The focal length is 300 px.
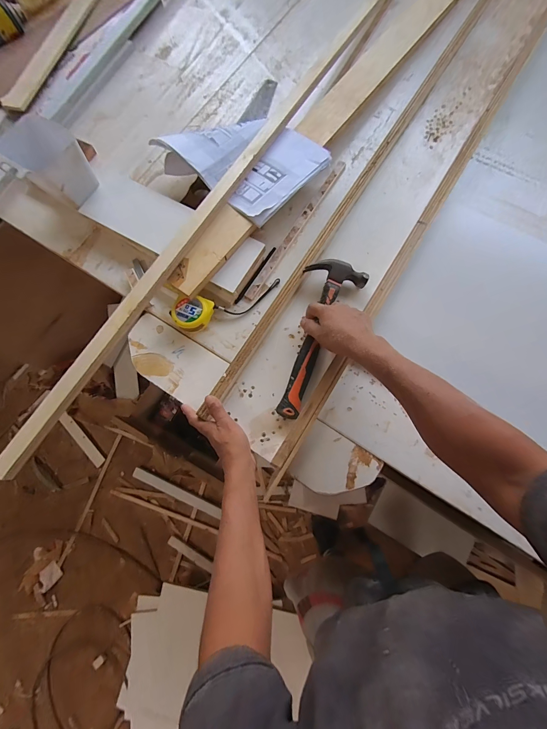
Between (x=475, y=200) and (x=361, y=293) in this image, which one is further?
(x=475, y=200)

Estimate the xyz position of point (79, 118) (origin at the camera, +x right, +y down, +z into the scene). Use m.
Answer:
(-0.426, -0.539, 0.652)

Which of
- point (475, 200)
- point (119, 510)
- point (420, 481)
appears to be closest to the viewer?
point (420, 481)

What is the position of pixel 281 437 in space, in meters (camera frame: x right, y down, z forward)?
(0.013, 0.117, 0.476)

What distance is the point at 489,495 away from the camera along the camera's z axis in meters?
0.31

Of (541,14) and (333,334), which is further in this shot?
(541,14)

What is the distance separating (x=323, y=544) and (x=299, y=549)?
0.317 feet

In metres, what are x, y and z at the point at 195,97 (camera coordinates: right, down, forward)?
(-0.175, -0.601, 0.671)

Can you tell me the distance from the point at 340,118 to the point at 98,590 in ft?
5.62

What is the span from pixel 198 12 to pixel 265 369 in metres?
0.91

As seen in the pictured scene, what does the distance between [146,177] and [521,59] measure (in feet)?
2.69

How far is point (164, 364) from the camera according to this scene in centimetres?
53.0

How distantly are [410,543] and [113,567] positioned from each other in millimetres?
1139

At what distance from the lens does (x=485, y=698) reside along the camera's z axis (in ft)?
0.58

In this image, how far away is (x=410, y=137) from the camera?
0.60 meters

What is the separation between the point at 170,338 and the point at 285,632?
105.1 centimetres

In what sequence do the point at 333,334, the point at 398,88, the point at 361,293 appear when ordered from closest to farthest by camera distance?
1. the point at 333,334
2. the point at 361,293
3. the point at 398,88

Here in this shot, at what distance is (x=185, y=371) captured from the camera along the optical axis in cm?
52.9

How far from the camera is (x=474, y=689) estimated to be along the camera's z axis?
0.19 m

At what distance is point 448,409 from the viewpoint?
324 mm

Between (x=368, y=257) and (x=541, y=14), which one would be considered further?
(x=541, y=14)

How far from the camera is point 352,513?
116.2 centimetres

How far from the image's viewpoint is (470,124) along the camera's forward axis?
602mm
